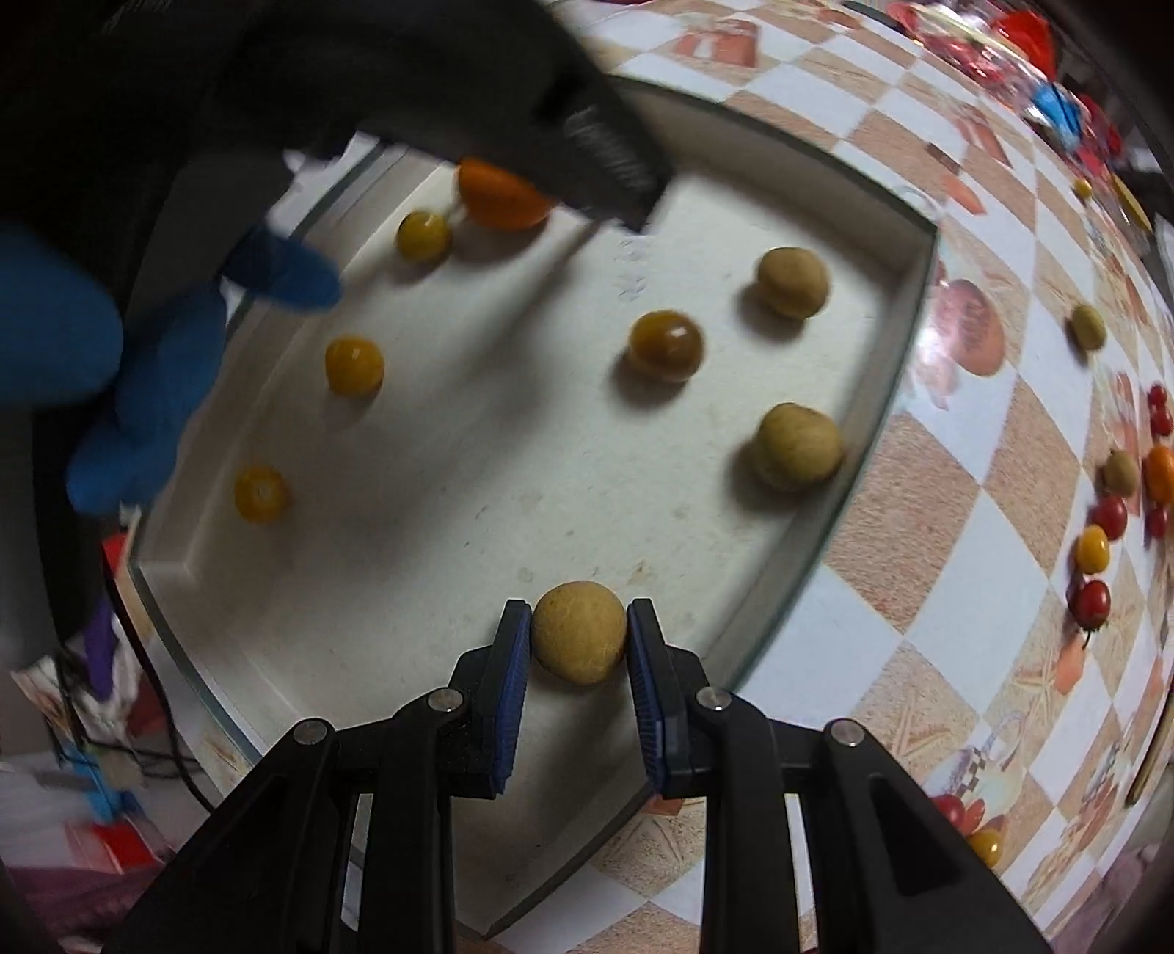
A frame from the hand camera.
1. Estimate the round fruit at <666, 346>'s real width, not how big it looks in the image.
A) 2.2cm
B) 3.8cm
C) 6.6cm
A
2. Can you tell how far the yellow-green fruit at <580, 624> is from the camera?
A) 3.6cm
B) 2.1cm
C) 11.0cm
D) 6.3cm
C
